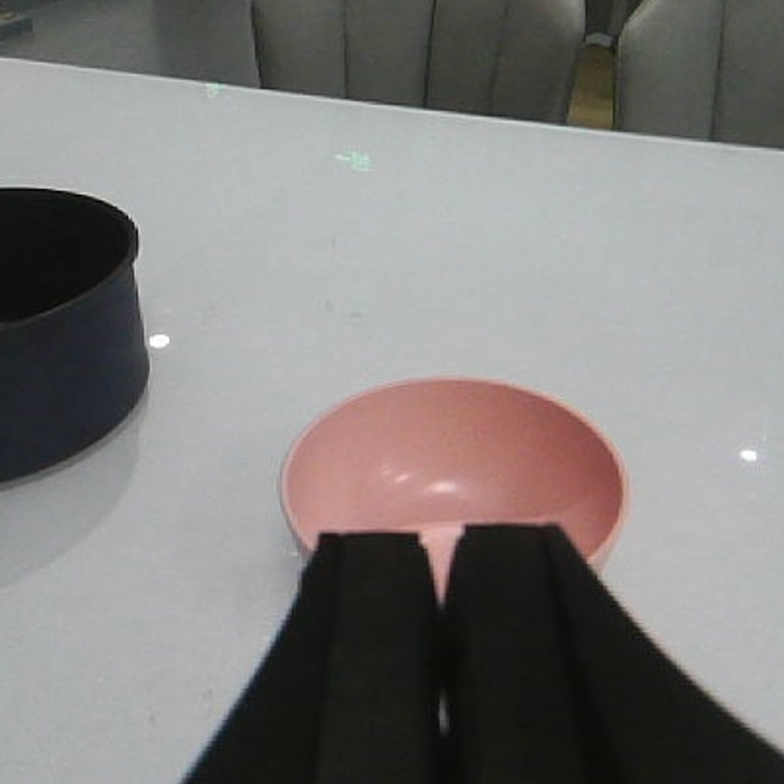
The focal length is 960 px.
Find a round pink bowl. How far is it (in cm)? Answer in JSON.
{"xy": [430, 458], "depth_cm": 42.1}
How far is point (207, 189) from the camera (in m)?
0.761
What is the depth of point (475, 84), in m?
1.364
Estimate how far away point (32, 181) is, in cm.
77.3
